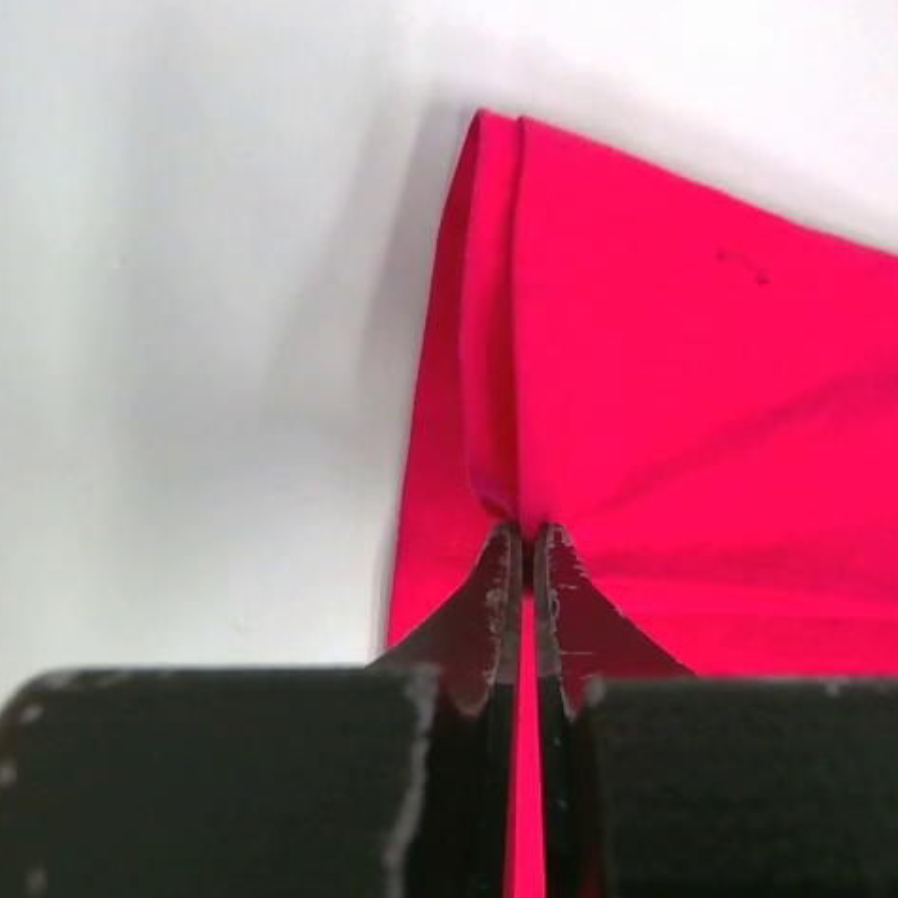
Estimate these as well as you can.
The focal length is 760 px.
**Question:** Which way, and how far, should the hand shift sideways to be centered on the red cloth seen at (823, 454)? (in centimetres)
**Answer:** right 8 centimetres

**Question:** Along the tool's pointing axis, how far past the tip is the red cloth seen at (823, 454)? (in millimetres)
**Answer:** 48 millimetres

